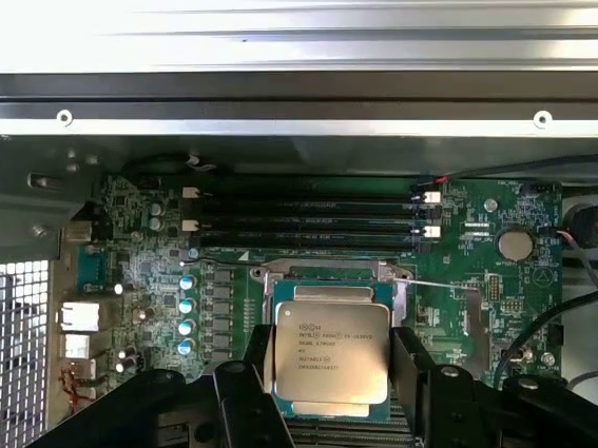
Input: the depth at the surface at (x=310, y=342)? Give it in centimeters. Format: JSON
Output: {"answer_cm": 14.5}
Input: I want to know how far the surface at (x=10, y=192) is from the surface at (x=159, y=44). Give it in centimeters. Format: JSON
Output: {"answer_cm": 17.4}
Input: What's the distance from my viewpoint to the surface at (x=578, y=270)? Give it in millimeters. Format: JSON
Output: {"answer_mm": 272}
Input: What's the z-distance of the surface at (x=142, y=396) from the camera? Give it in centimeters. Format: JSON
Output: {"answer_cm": 9.4}
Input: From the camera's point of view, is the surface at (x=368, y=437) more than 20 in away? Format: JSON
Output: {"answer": false}
